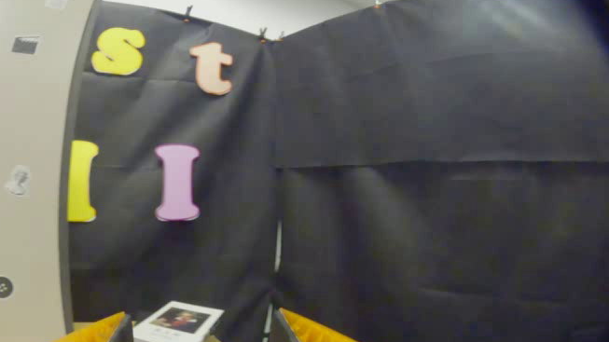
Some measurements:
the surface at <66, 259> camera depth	33.1 cm
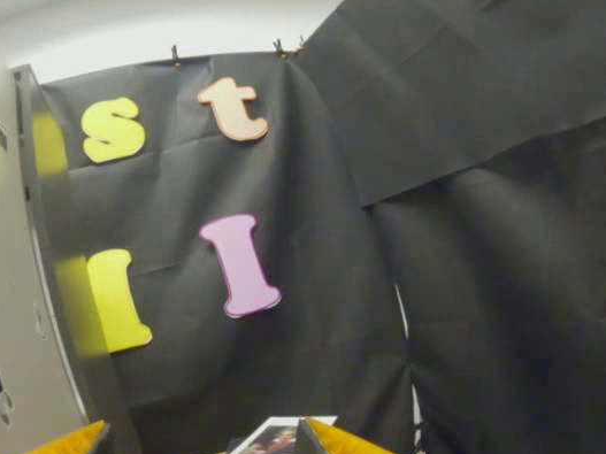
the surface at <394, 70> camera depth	80.8 cm
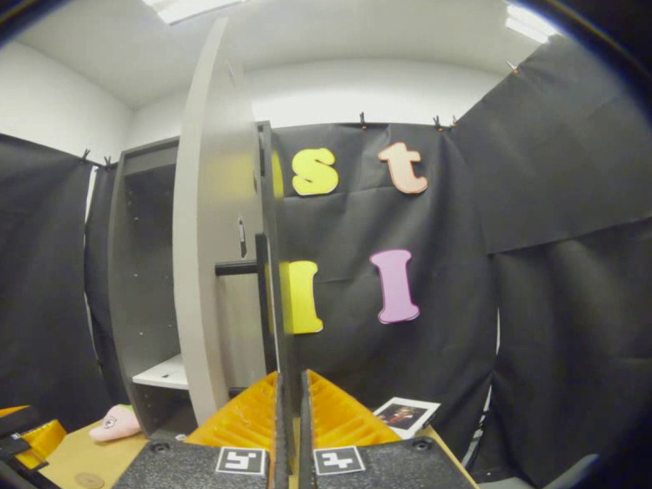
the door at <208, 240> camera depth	13.9 cm
